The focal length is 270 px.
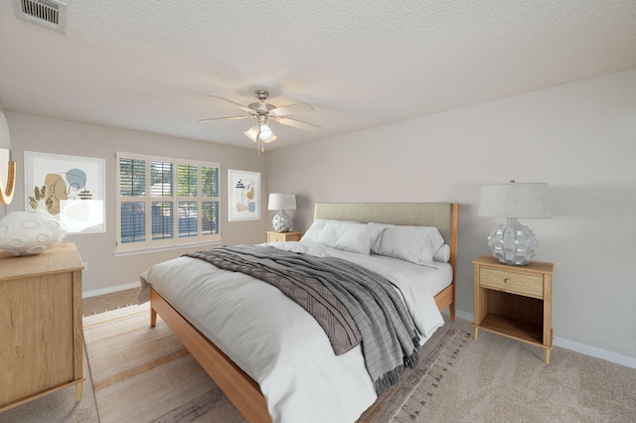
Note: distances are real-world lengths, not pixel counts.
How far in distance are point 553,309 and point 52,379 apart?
385cm

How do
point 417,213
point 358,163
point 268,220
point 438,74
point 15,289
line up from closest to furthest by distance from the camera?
1. point 15,289
2. point 438,74
3. point 417,213
4. point 358,163
5. point 268,220

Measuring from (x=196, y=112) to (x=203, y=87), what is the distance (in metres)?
0.78

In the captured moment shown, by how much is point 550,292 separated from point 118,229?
499 cm

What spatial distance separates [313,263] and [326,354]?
3.12 ft

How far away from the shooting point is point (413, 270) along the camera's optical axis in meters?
2.41

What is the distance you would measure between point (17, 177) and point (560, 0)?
16.8 feet

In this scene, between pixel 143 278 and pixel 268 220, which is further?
pixel 268 220

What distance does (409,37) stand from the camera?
1.72 m

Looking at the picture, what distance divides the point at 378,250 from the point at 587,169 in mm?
1946

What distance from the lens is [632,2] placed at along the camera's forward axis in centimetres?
144

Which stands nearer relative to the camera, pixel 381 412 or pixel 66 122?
pixel 381 412

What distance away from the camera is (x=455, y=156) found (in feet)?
10.00

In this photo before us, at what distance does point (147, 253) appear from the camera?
4141mm

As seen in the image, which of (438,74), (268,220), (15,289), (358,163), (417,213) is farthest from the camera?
(268,220)

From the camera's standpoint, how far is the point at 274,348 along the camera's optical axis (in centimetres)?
124

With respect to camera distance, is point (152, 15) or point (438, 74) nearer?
point (152, 15)

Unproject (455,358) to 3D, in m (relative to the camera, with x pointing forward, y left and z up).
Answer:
(2.23, -1.13, -1.21)

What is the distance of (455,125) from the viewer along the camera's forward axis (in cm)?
304

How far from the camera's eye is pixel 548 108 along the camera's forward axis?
248 cm

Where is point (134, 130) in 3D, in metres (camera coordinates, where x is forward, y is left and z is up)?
(3.93, 2.65, 1.17)

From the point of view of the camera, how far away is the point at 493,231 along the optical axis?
2471mm

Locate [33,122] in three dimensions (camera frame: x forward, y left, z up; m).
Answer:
(3.23, 3.38, 1.06)
